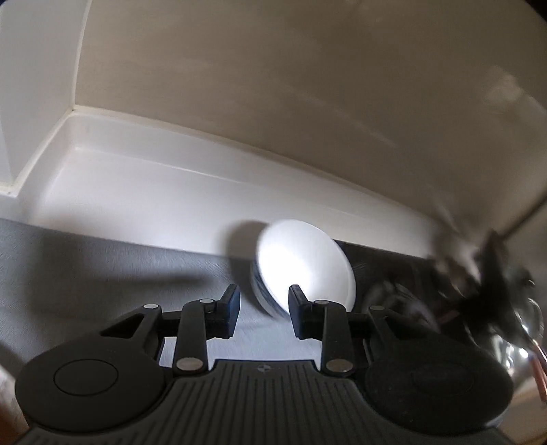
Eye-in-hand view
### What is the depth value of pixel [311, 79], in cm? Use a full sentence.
In camera coordinates, pixel [311, 79] has a depth of 27.4 cm.

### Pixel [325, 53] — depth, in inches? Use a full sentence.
Pixel [325, 53] lies at roughly 9.6 in from the camera.

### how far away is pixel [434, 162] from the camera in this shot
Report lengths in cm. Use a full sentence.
The camera sees pixel [434, 162] at a depth of 41.2 cm.

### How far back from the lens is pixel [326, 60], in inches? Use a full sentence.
Pixel [326, 60] has a depth from the camera of 10.0 in.

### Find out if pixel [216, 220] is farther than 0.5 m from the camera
No.

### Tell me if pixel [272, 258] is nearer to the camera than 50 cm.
Yes.

